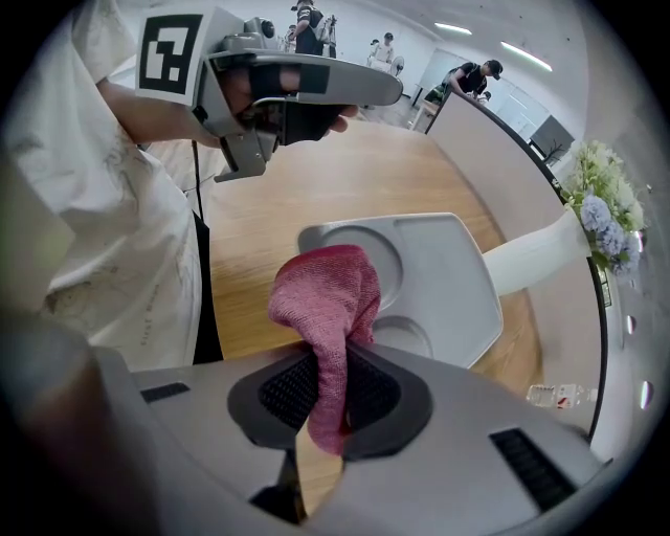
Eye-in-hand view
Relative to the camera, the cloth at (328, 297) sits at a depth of 103 millimetres.
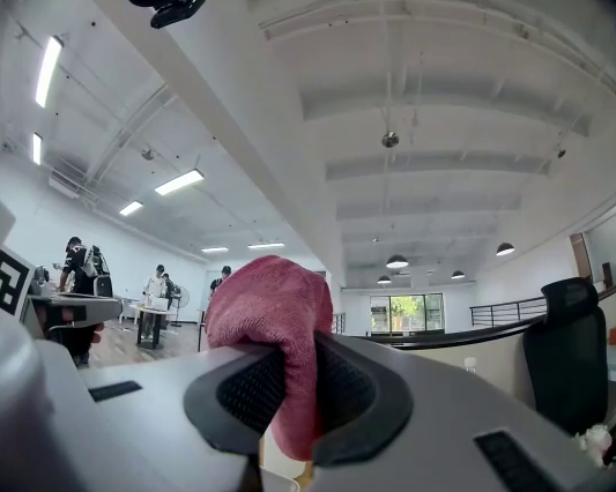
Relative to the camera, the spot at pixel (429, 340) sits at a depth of 494 millimetres.
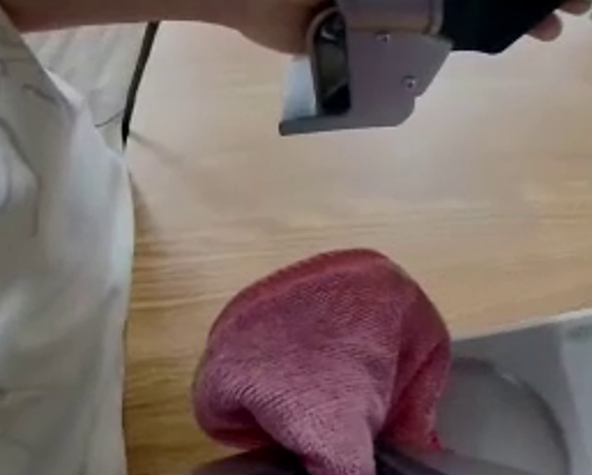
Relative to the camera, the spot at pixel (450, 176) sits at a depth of 266 millimetres.
